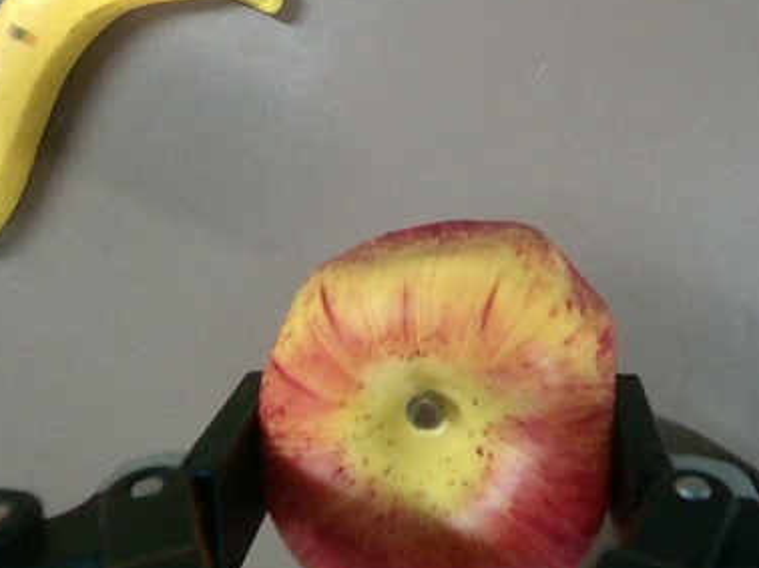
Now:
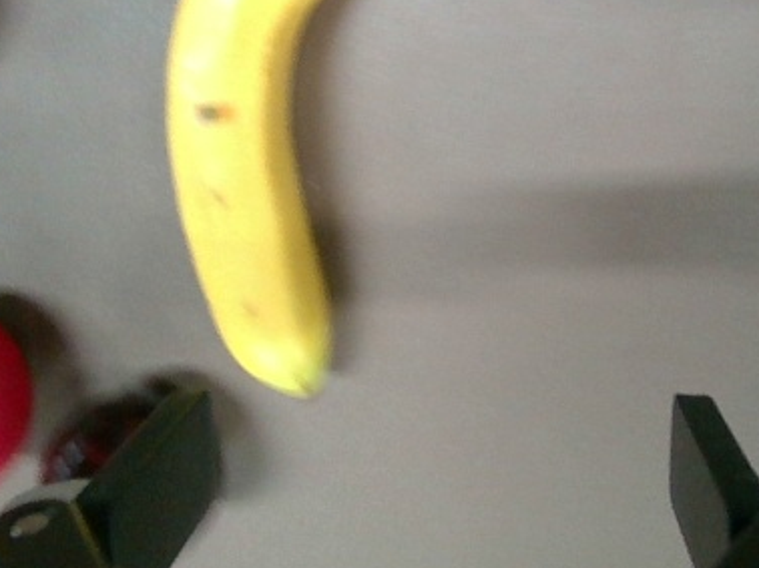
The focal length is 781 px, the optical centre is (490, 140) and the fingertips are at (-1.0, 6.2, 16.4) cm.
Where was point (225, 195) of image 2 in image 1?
out of view
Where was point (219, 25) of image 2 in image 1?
out of view
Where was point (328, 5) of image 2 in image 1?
[139, 14]
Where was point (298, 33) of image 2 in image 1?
[107, 18]
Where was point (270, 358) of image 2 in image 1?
out of view
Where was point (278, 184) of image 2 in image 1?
[35, 101]
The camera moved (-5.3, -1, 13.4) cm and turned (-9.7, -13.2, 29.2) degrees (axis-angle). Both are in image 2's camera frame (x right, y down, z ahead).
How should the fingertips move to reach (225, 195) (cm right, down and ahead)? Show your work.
Match in image 1: out of view, so can't triangulate
Estimated depth: about 24.0 cm
Right of the camera = (x - centre x) * depth / focal length = (225 - 490) * 24.0 / 781 = -8.1 cm
Down from the camera = (y - centre y) * depth / focal length = (195 - 140) * 24.0 / 781 = 1.7 cm
Offset = (right, down, depth) - fingertips = (-8.1, 1.7, 24.0) - (-1.0, 6.2, 16.4) = (-7.1, -4.5, 7.6) cm
Between the fingers? no
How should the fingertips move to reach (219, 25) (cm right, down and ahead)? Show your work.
Match in image 1: out of view, so can't triangulate
Estimated depth: about 22.9 cm
Right of the camera = (x - centre x) * depth / focal length = (219 - 490) * 22.9 / 781 = -7.9 cm
Down from the camera = (y - centre y) * depth / focal length = (25 - 140) * 22.9 / 781 = -3.4 cm
Offset = (right, down, depth) - fingertips = (-7.9, -3.4, 22.9) - (-1.0, 6.2, 16.4) = (-6.9, -9.6, 6.5) cm
Between the fingers? no
